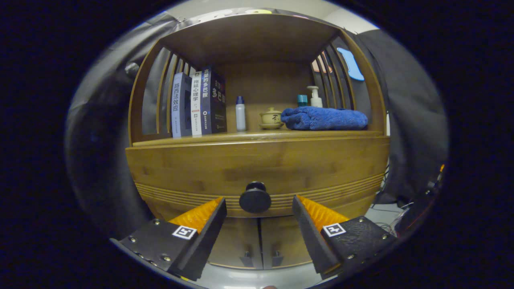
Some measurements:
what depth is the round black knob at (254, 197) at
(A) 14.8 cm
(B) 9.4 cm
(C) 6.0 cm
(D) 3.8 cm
A
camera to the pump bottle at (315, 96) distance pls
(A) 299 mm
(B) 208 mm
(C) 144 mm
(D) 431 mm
D
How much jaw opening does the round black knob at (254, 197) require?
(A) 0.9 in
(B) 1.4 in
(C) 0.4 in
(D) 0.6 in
B
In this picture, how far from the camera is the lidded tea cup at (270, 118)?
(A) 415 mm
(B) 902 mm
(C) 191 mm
A
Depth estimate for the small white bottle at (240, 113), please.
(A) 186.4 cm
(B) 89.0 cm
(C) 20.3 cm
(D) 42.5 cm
D
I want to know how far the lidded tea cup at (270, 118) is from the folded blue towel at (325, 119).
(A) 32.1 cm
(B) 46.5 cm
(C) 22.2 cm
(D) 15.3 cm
C
